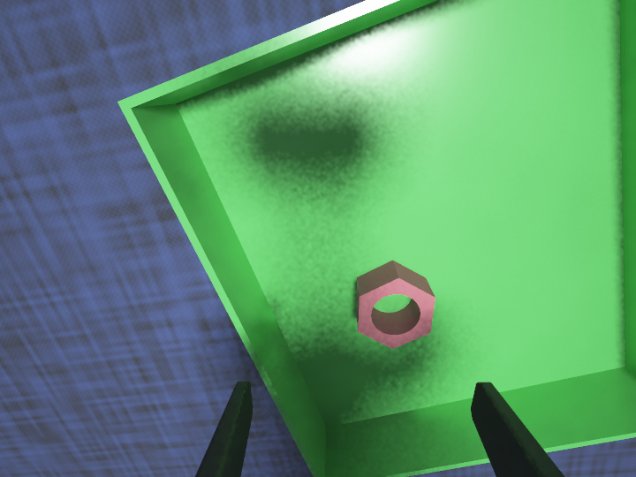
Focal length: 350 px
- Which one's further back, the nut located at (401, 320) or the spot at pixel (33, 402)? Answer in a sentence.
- In this photo, of the nut located at (401, 320) and the spot at pixel (33, 402), the more distant one is the spot at pixel (33, 402).
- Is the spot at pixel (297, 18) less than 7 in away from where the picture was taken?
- yes
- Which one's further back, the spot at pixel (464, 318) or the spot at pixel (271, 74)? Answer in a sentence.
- Out of the spot at pixel (464, 318) and the spot at pixel (271, 74), the one further from the camera is the spot at pixel (464, 318).
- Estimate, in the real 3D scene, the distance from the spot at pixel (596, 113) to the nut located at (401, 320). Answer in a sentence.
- distance from the spot at pixel (596, 113) to the nut located at (401, 320) is roughly 3.6 in
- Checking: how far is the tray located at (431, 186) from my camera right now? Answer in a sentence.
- Looking through the camera, the tray located at (431, 186) is about 4.7 in away.
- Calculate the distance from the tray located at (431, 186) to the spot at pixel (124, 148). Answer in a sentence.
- The Euclidean distance from the tray located at (431, 186) to the spot at pixel (124, 148) measures 4.1 in.
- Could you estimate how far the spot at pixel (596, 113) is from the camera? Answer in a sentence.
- Seen from the camera, the spot at pixel (596, 113) lies at a depth of 4.2 in.
